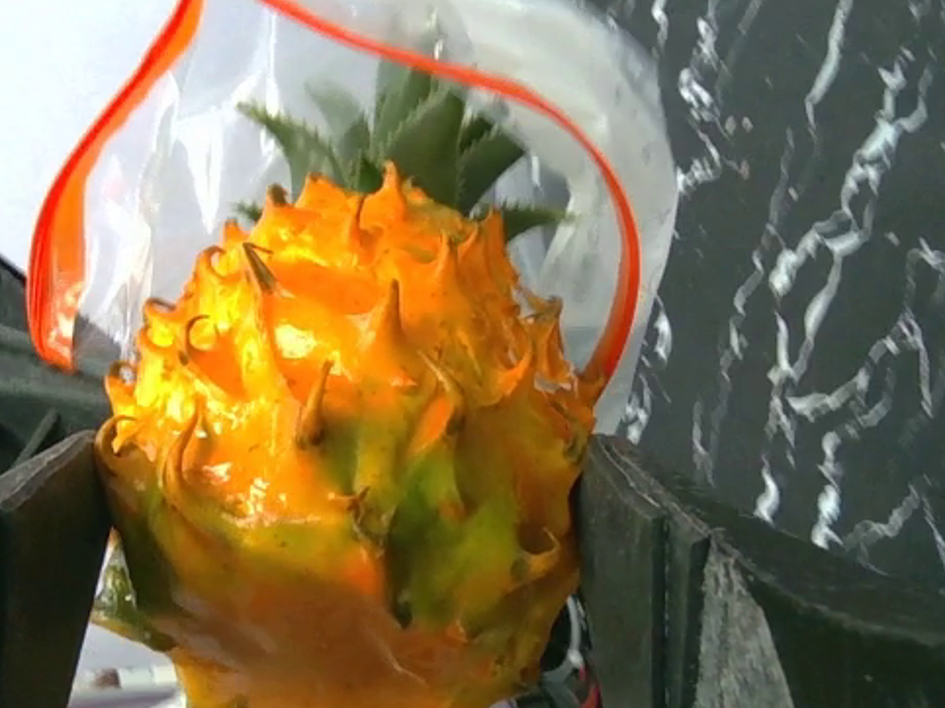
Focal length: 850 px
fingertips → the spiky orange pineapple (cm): 3.0
